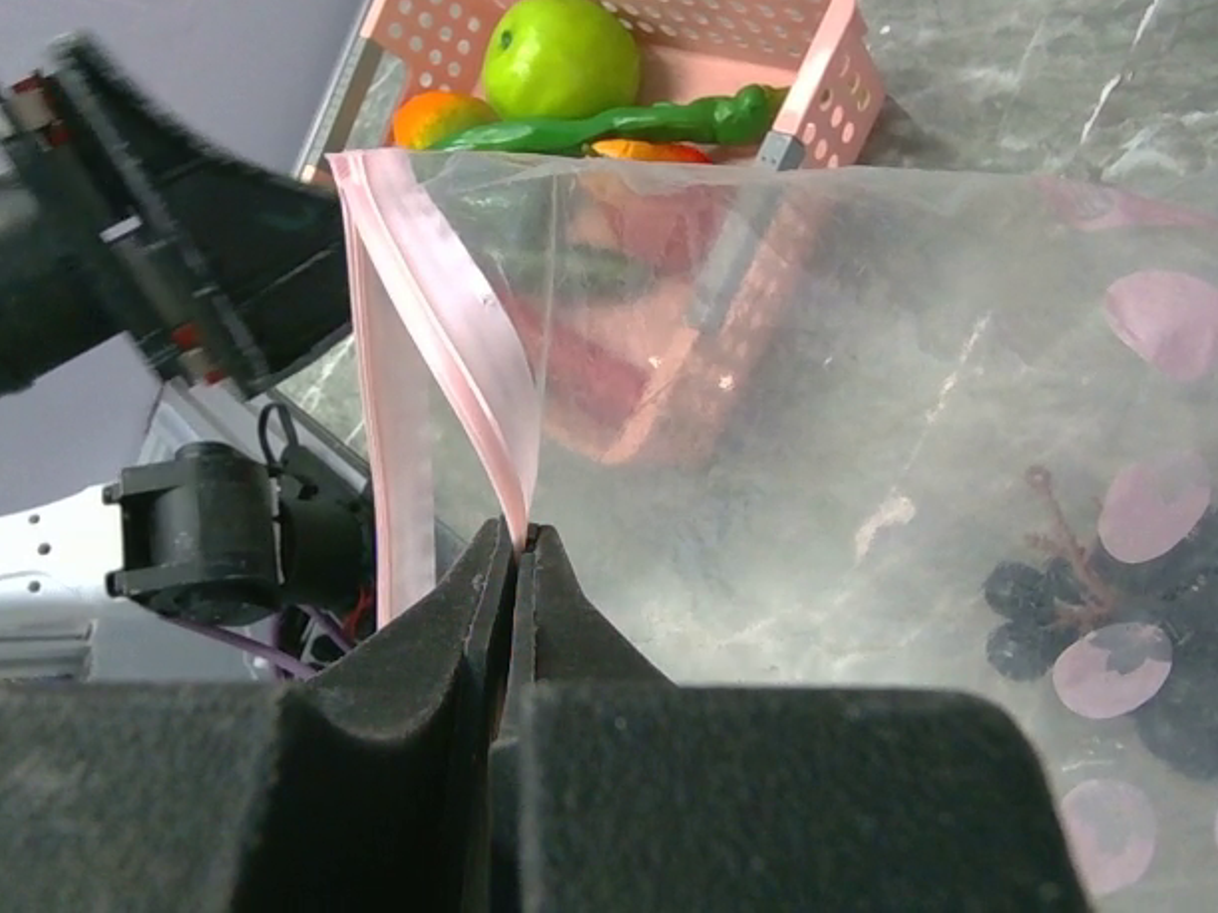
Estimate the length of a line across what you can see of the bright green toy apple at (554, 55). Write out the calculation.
True size ≈ 7.8 cm
Edge pixels: (485, 58), (638, 53)
Size in the image = sqrt((638 - 485)^2 + (58 - 53)^2) = 153 px
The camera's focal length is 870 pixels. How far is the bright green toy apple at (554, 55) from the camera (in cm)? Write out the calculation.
Distance from the camera = focal length * true size / size in the image = 870 * 7.8 / 153 = 44.4 cm
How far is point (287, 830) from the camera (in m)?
0.036
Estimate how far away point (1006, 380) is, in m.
0.328
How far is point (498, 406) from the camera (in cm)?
13.5
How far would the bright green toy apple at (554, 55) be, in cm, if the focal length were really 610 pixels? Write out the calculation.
Distance from the camera = focal length * true size / size in the image = 610 * 7.8 / 153 = 31.1 cm
